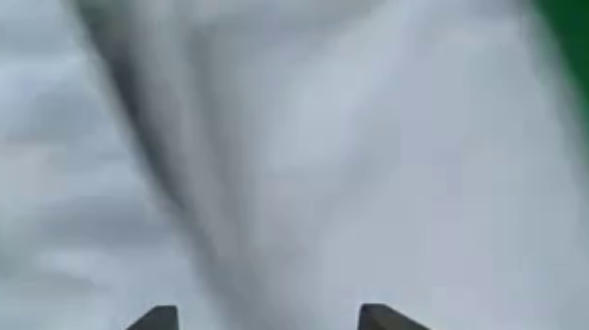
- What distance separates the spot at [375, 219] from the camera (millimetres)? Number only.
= 323
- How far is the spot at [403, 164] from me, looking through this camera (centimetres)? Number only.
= 33.8
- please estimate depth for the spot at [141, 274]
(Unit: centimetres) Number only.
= 27.5
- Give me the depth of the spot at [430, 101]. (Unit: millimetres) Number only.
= 354
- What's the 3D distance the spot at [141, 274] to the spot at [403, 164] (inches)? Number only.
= 5.9
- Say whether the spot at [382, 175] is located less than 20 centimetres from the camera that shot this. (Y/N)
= N
